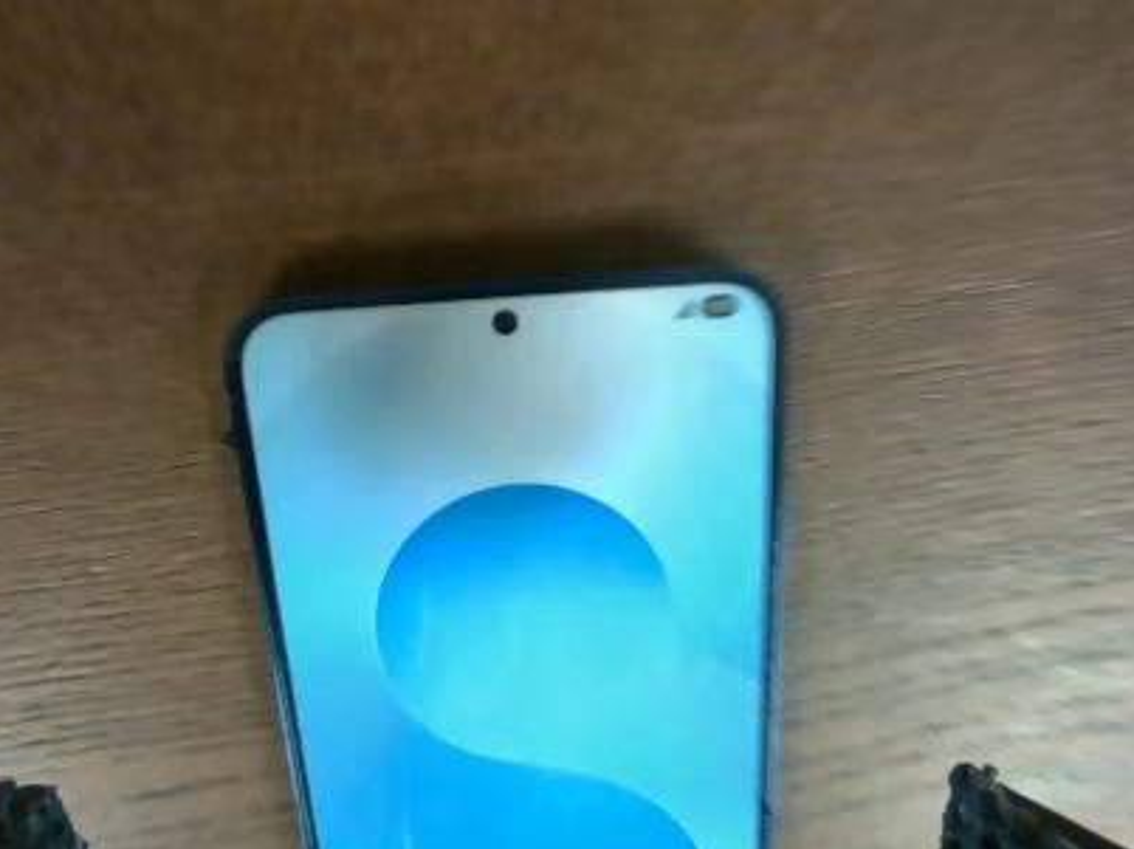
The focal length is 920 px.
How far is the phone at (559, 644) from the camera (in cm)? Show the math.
Physical span ~ 7.4 cm
Edge pixels: (272, 644), (774, 644)
Apparent span = 774 - 272 = 502 px
Distance = focal length * physical span / apparent span = 920 * 7.4 / 502 = 13.6 cm
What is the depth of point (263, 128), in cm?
12.0
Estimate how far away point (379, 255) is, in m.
0.126
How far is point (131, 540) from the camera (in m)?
0.137
